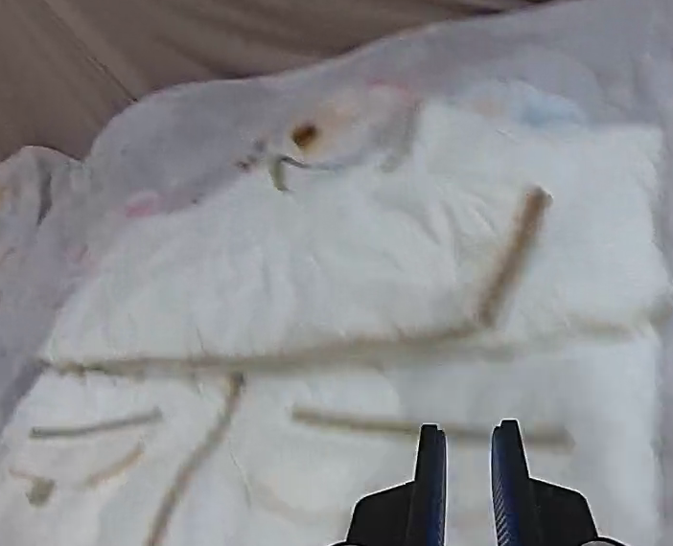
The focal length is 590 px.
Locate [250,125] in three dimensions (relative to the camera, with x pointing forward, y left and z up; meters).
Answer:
(0.745, 0.115, 0.189)

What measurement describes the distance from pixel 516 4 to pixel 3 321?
802 mm

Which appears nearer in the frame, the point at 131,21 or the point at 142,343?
the point at 142,343

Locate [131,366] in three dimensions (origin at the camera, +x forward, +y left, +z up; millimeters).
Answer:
(436, 161, -70)

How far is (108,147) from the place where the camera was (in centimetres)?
88.0

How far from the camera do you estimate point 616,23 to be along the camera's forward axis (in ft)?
1.798

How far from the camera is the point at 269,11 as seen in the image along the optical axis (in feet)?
2.389

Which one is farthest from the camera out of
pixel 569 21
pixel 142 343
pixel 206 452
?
pixel 569 21

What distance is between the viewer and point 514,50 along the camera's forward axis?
59.6 centimetres

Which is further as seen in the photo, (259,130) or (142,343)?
(259,130)

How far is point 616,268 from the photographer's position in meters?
0.318

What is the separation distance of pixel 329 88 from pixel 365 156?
0.214 metres

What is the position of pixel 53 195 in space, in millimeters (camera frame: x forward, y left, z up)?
(921, 489, 130)

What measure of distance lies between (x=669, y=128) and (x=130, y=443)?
1.556 ft

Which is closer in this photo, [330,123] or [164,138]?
[330,123]

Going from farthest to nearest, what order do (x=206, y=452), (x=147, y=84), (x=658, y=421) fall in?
(x=147, y=84) → (x=206, y=452) → (x=658, y=421)

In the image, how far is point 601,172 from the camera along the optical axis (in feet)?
1.268

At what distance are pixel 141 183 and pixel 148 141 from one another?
0.261 feet

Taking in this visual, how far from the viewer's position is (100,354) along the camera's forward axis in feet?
1.512

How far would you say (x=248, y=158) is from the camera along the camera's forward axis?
0.675m

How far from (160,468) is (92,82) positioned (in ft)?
2.420

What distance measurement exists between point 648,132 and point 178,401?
408 millimetres

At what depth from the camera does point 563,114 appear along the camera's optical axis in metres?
0.476
